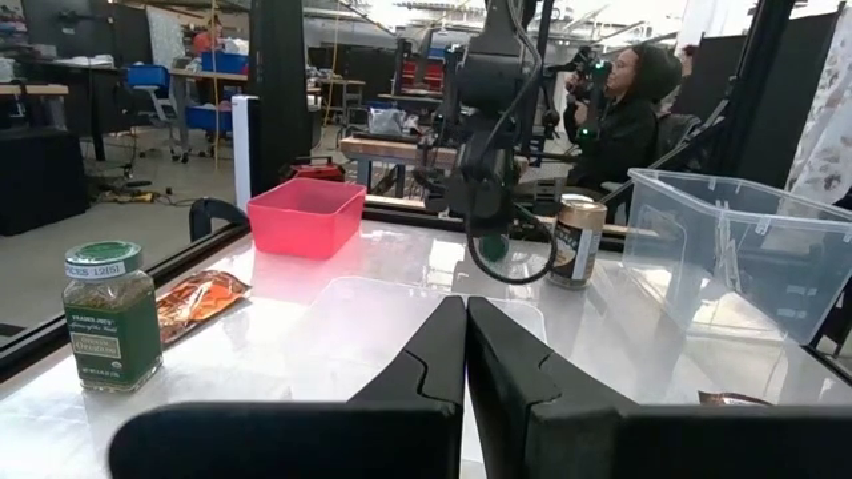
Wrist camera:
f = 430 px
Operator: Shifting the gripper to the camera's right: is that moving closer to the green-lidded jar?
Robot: No.
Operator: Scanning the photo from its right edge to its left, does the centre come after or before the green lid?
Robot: Before.
